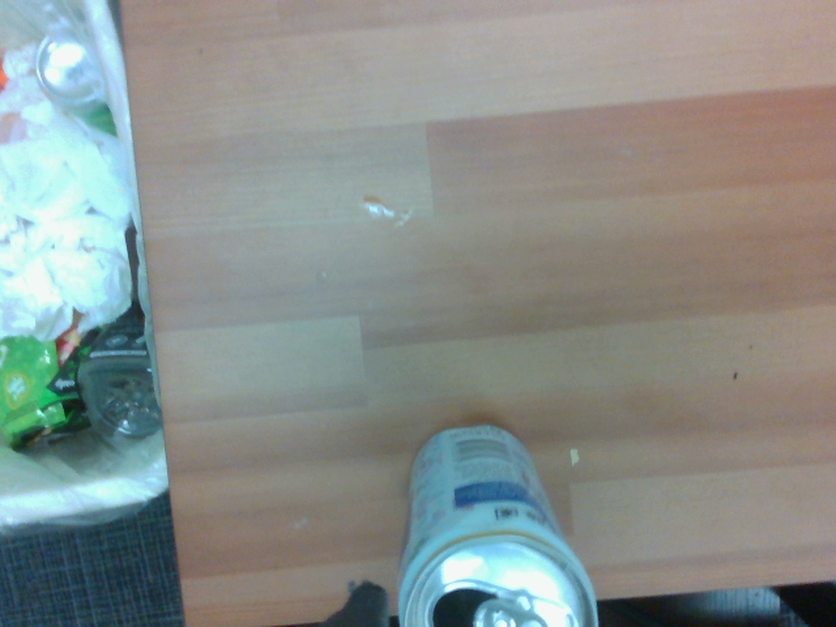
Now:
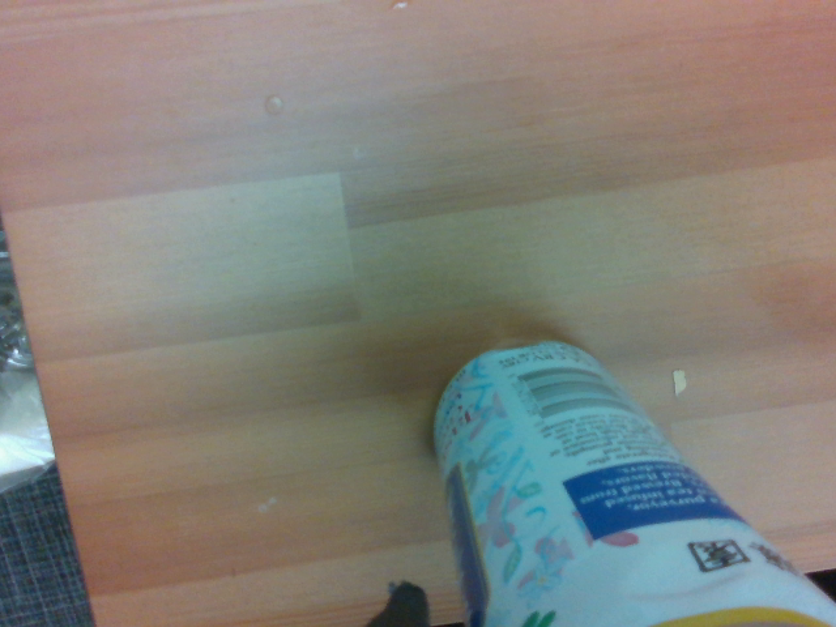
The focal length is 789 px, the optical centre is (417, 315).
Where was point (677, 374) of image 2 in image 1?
[572, 451]
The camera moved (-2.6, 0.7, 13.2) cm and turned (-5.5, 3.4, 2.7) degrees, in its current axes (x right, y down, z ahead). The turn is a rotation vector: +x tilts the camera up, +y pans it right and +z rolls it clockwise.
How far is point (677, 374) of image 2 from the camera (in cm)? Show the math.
Match in image 1: (572, 451)
Lens distortion: small
Corrected for the turn = (572, 451) rotated by (5.5, -3.4, -2.7) degrees = (527, 367)
Parallax in x = 527 - 677 = -150 px
Pixels from centre = 527 - 417 = 110 px
Depth = (focal length * move right - pixels from centre * move ahead) / parallax = (789 * (-2.6) - 110 * 13.2) / (-150) = (-2051.4 - 1452) / (-150) = -3503.4 / (-150) = 23.4 cm
